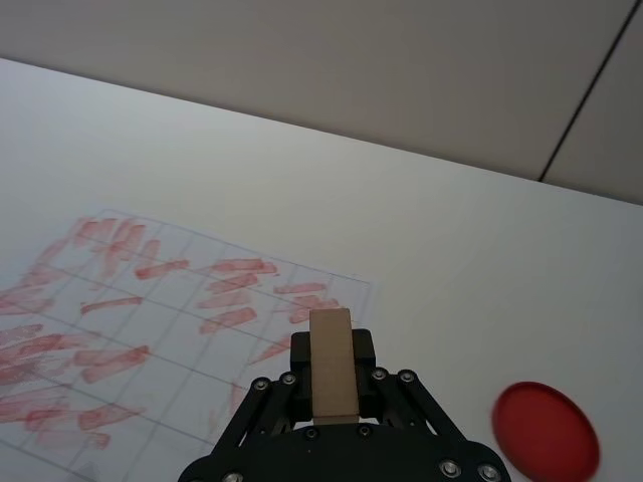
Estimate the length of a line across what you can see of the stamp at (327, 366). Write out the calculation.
Real span ≈ 1.7 cm
Edges: (311, 367), (354, 365)
Span in the image = sqrt((354 - 311)^2 + (367 - 365)^2) = 43 px
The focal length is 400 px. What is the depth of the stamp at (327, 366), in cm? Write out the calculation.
Depth = focal length * real span / span in the image = 400 * 1.7 / 43 = 15.8 cm
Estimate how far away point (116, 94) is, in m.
0.51
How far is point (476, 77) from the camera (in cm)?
39.5
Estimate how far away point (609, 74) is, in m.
0.36
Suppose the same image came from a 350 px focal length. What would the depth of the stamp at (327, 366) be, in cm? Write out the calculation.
Depth = focal length * real span / span in the image = 350 * 1.7 / 43 = 13.8 cm
